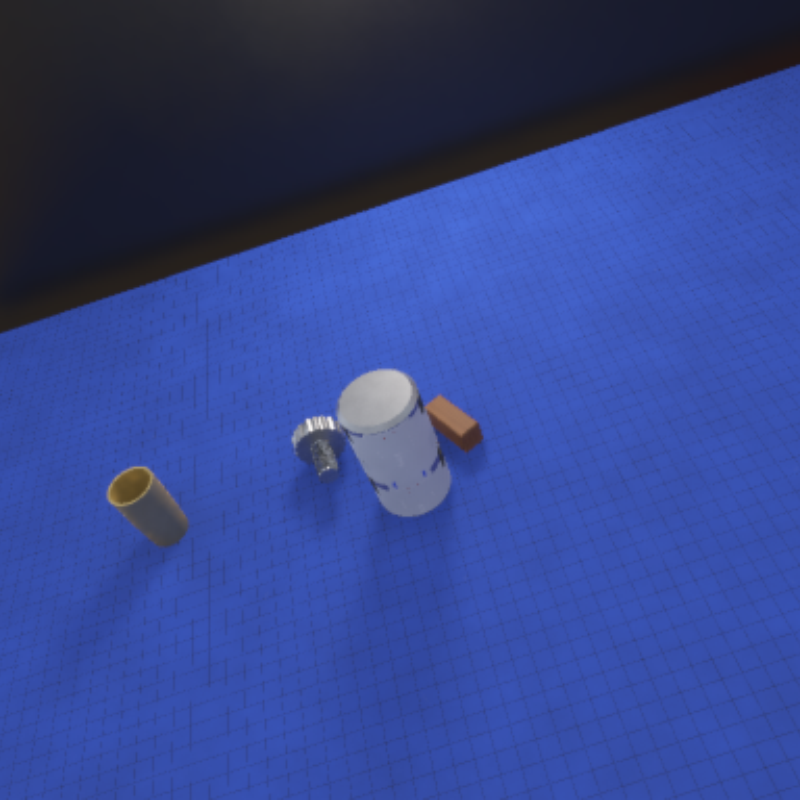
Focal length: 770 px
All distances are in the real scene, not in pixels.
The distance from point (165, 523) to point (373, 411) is 24.0 centimeters.
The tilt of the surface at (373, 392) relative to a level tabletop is 0 deg.
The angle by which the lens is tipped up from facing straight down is 45 deg.
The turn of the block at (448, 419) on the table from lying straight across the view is 52 deg.
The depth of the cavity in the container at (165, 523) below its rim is 6.8 centimeters.
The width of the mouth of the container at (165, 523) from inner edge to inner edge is 3.7 centimeters.
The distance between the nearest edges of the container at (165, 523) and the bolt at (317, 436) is 11.6 centimeters.
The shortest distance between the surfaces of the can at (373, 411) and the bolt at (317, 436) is 3.2 centimeters.
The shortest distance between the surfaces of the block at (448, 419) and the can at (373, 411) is 2.2 centimeters.
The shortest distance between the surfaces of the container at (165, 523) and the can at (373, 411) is 18.1 centimeters.
